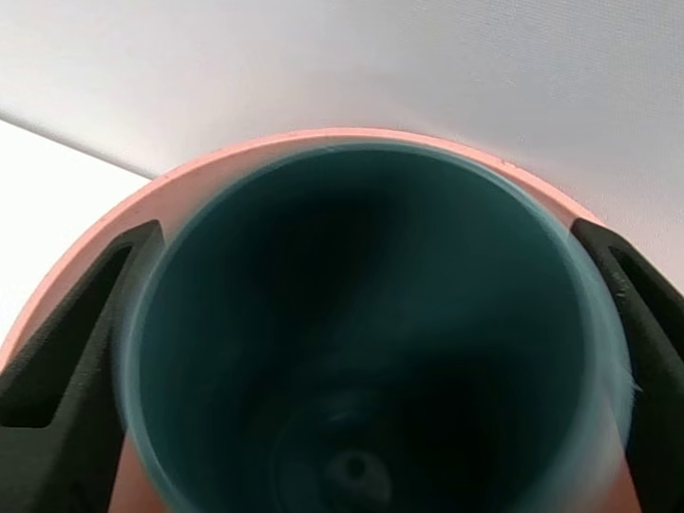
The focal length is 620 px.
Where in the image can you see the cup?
[374, 367]

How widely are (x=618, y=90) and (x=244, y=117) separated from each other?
112 millimetres

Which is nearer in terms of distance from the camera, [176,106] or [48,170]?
[176,106]

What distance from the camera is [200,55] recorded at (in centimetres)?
18.2

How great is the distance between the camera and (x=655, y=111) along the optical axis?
13.3 centimetres

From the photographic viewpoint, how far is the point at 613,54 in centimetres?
12.6

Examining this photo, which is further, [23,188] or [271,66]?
[23,188]

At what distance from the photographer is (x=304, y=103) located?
0.180 meters

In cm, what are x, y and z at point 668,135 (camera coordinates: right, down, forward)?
(7.0, -2.6, 13.6)

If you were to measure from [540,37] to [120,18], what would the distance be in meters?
0.125

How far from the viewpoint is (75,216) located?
0.824 feet

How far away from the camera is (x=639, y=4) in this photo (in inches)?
4.55

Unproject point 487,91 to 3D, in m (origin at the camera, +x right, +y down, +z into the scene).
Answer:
(0.034, -0.039, 0.147)

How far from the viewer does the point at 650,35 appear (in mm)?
120

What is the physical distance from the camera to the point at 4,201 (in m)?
0.256

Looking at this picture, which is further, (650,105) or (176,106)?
(176,106)

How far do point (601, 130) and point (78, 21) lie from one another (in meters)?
0.160

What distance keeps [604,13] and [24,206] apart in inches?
9.08
